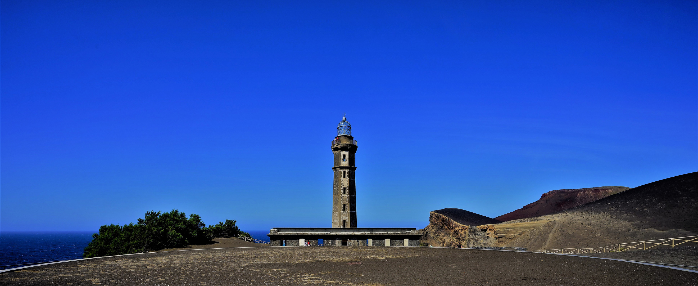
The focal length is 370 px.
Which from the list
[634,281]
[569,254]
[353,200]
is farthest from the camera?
[353,200]

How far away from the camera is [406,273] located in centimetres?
1552

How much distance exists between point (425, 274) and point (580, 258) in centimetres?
1031

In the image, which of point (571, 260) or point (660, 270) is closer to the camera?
point (660, 270)

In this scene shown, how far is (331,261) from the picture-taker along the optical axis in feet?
64.5

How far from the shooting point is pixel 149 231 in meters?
38.4

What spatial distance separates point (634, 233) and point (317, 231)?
43.4m

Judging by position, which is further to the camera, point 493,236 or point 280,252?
point 493,236

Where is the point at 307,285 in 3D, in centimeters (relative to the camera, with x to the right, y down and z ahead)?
(-145, 501, 1293)

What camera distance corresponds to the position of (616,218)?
55438mm

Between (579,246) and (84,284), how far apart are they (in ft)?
184

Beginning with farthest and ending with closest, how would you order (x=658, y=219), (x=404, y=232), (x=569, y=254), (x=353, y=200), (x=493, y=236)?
(x=493, y=236) → (x=658, y=219) → (x=353, y=200) → (x=404, y=232) → (x=569, y=254)

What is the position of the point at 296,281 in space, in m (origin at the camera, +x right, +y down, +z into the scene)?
(-1.94, 5.14, 13.58)

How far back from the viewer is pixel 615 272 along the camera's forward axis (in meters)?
15.0

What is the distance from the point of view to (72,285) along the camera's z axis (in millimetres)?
12750

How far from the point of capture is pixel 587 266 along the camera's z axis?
55.3 ft

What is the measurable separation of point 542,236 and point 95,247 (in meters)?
63.0

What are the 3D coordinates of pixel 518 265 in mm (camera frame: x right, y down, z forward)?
(8049, 5816, 17375)

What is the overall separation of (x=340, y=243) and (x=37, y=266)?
21.6m

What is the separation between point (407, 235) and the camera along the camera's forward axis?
106 ft

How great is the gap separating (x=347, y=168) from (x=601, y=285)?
28.6 metres

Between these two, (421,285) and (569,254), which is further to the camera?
(569,254)

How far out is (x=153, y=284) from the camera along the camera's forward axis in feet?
43.0
